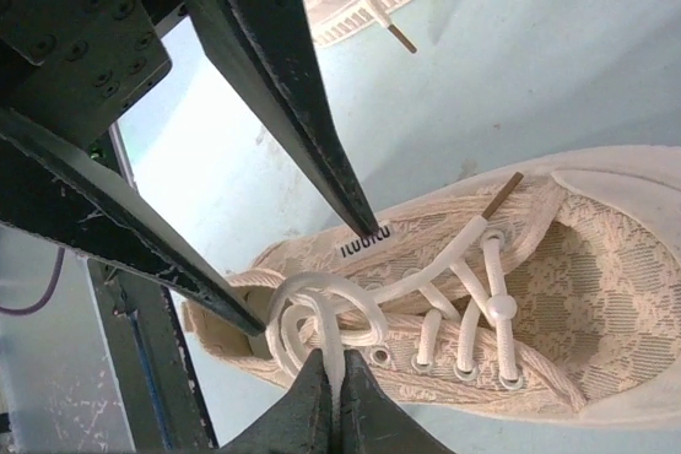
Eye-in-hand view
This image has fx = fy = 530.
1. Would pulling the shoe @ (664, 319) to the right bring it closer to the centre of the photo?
no
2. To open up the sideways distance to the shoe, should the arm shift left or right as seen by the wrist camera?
left
